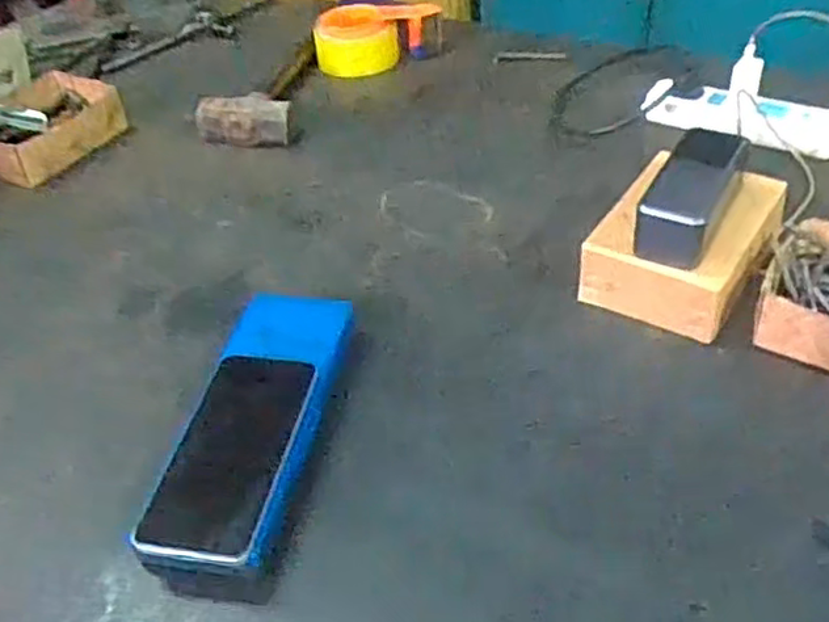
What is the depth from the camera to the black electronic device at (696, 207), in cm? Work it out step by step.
Edge pixels: (717, 132), (655, 263)
Actual size across the view ~ 11.8 cm
Size in pixels = sqrt((717 - 655)**2 + (263 - 132)**2) = 145 px
Focal length ~ 820 px
Depth = focal length * actual size / size in pixels = 820 * 11.8 / 145 = 66.7 cm
